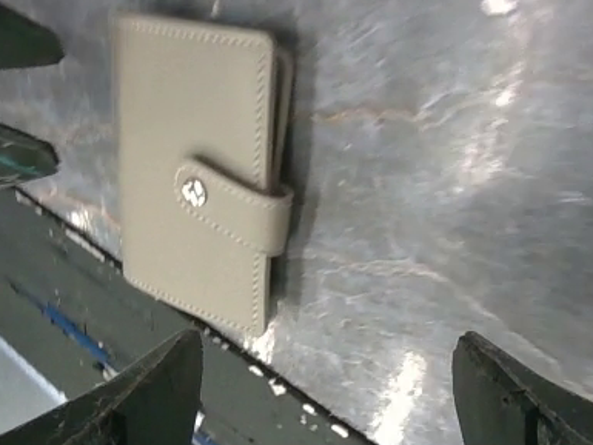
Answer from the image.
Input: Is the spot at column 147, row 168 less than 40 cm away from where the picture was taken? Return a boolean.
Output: True
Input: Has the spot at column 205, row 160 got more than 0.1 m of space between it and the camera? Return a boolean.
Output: True
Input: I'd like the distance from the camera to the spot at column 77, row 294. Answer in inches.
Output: 13 in
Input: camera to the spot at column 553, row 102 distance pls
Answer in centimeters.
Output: 15 cm
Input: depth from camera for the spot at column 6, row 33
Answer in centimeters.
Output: 26 cm
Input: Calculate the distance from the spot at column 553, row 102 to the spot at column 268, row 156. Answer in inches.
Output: 3 in
